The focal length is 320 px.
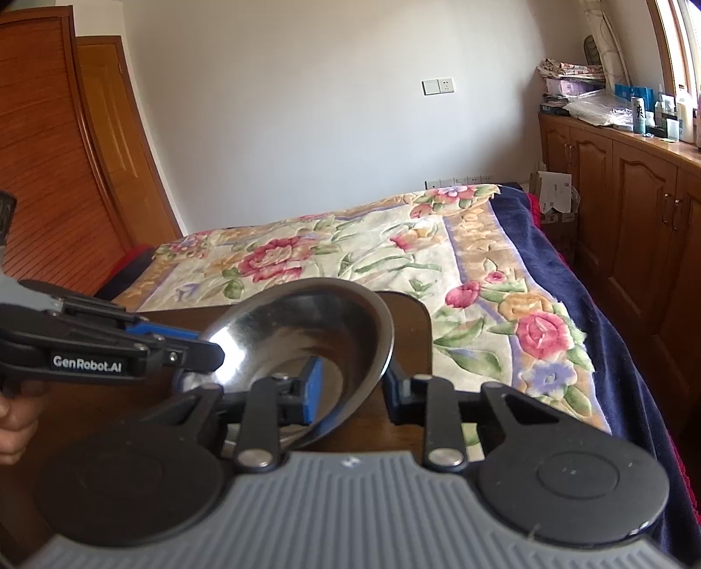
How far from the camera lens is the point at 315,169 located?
6.253ft

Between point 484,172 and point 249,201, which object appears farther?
point 249,201

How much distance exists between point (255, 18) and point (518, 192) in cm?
177.0

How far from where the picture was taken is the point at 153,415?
0.069 metres

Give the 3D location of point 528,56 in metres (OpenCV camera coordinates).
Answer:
(1.007, -1.323, 1.301)

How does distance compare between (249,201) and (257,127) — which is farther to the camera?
(249,201)

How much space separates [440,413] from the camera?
0.248 ft

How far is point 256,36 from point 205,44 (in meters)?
0.367

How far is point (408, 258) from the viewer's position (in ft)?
2.766

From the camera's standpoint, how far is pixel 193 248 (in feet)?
4.127

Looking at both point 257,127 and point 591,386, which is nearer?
point 591,386

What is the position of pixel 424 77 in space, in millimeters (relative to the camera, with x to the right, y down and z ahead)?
(402, -1174, 1509)

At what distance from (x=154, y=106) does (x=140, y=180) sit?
21.77 inches

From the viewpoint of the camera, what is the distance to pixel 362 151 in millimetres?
1808

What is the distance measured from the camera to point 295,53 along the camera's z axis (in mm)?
1510

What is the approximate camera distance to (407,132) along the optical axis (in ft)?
5.601

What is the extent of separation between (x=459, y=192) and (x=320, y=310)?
41.76 inches
